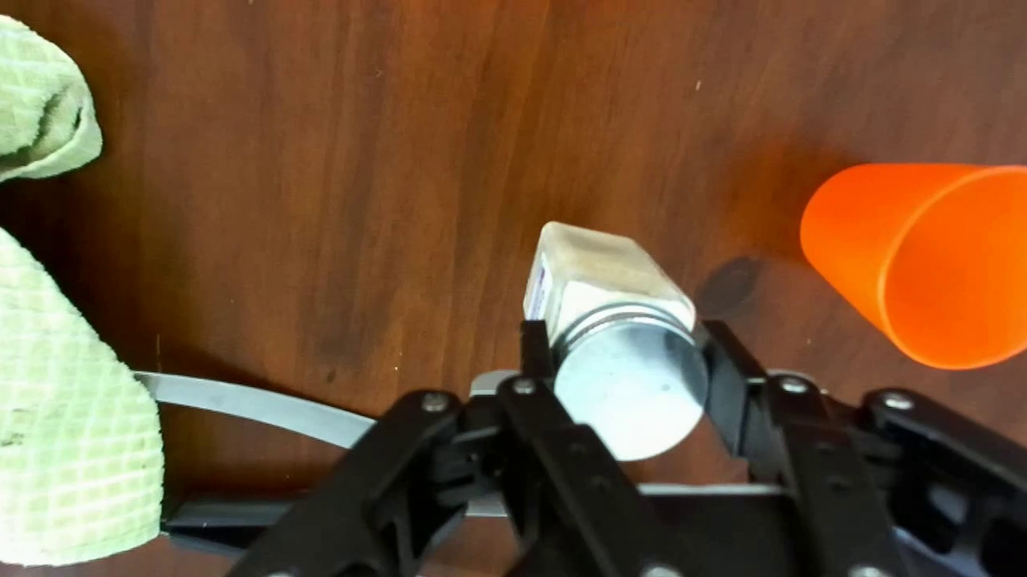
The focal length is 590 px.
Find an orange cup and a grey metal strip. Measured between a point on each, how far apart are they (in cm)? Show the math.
Orange cup: at (850, 232), depth ≈ 24.0 cm
Grey metal strip: at (264, 408), depth ≈ 30.9 cm
Difference in the image plane ≈ 28.1 cm
Depth difference = 30.9 - 24.0 = 6.9 cm
Straight-line distance = √(difference in the image plane² + depth difference²) = √(28.1² + 6.9²) = 28.9 cm
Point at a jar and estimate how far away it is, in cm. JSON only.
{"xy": [598, 260], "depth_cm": 19.1}
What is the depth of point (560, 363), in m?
0.155
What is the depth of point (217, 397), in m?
0.301
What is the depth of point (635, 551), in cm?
7.3
